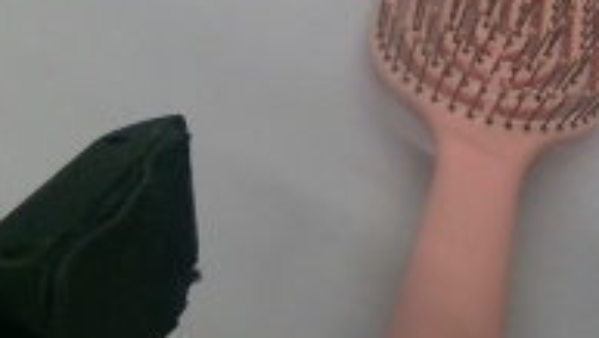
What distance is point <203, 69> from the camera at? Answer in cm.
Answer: approximately 18.8 cm
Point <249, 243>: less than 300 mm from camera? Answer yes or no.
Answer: yes
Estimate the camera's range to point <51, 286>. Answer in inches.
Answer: approximately 2.6 in
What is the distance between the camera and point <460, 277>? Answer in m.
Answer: approximately 0.147 m
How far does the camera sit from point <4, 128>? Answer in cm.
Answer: approximately 18.1 cm
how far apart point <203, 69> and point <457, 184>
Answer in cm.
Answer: approximately 7.7 cm
